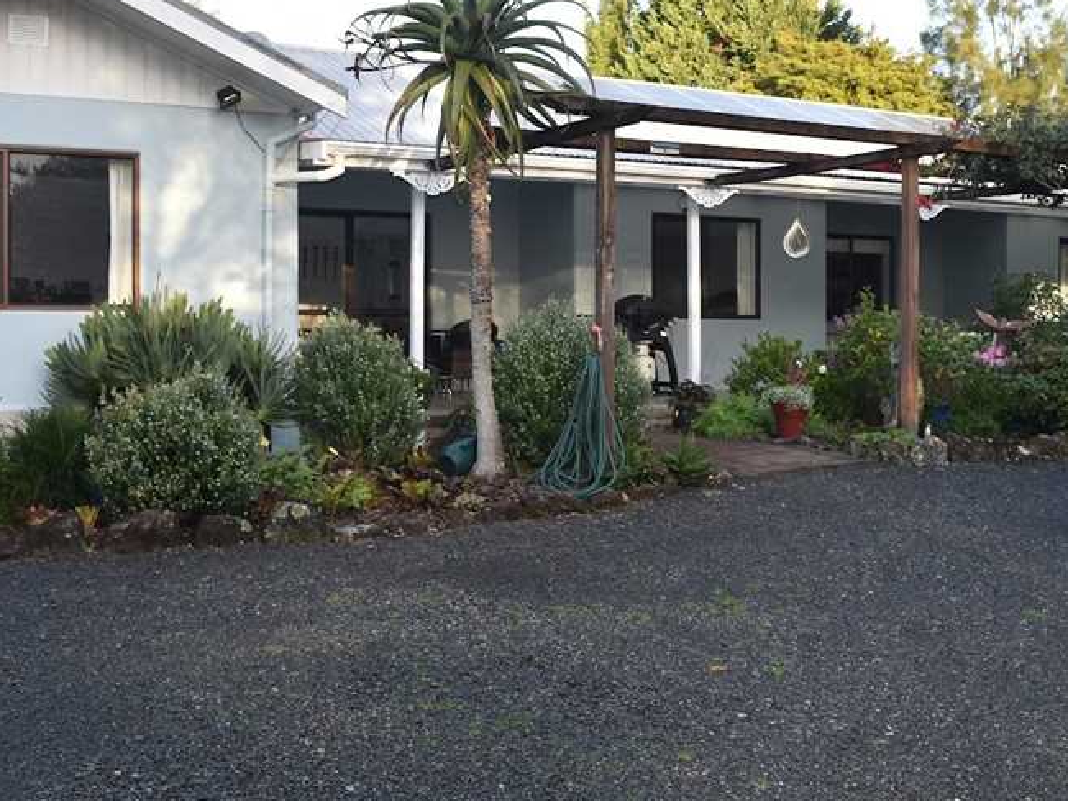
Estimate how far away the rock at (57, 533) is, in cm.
789.1
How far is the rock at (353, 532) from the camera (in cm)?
845.3
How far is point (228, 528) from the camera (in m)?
8.148
